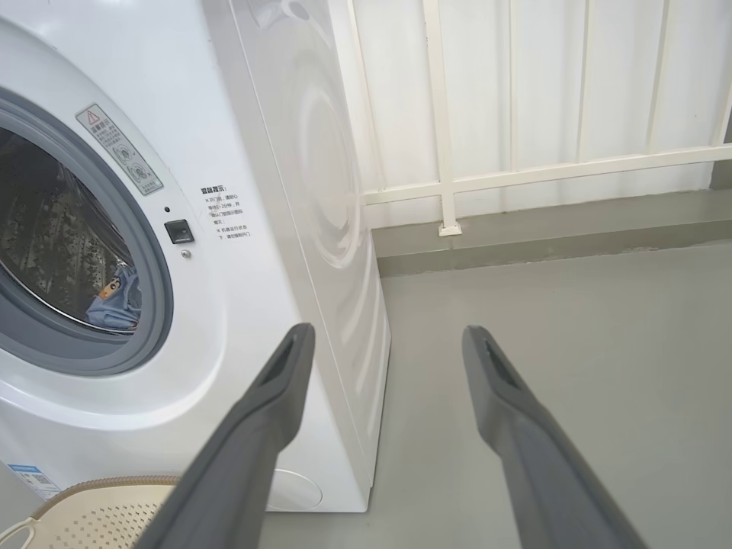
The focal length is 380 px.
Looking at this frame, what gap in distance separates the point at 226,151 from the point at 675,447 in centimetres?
68.2

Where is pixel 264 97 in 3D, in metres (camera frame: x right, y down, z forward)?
(-0.085, -0.149, 0.312)

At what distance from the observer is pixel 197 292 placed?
372mm

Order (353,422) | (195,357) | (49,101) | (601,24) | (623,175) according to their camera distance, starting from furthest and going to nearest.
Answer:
(623,175)
(601,24)
(353,422)
(195,357)
(49,101)

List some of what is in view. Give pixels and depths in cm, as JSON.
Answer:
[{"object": "grey floor", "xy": [653, 343], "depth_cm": 69.1}]

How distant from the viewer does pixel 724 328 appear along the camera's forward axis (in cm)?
68.2

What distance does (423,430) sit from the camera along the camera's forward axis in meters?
0.631

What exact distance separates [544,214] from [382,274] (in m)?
0.541

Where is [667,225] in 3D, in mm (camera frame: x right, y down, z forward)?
(814, -133, 963)

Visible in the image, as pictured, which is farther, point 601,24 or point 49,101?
point 601,24

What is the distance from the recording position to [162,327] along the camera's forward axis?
401 millimetres

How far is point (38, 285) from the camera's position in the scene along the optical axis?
0.506 meters

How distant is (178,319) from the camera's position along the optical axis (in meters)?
0.394

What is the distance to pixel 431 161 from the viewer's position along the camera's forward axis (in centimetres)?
105.0

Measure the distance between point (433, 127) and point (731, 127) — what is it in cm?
80.1

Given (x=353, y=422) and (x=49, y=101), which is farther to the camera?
(x=353, y=422)

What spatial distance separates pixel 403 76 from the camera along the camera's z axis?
3.150 ft

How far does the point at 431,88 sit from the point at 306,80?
24.60 inches
